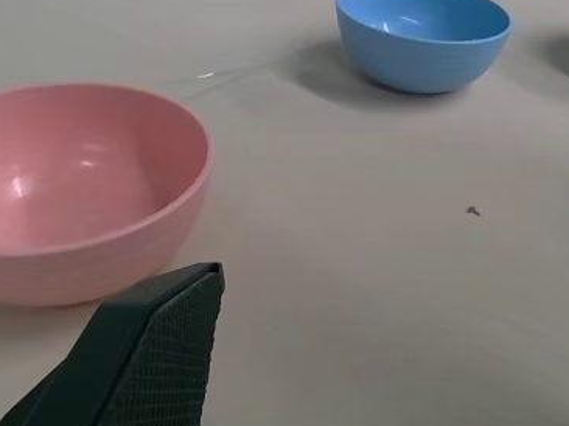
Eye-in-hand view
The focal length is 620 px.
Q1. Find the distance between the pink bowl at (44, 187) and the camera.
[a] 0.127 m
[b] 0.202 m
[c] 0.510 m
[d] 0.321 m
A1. d

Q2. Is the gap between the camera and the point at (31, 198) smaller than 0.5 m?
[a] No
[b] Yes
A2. b

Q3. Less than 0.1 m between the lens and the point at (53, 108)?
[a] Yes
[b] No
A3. b

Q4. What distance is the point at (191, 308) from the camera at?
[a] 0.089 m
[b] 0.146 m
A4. a

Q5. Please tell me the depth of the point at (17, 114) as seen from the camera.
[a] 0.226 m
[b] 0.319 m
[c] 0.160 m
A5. b

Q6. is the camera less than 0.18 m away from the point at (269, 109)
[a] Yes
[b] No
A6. b

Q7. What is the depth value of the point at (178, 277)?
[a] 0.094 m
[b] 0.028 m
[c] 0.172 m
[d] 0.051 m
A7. a

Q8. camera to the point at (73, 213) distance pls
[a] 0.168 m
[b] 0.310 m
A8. b

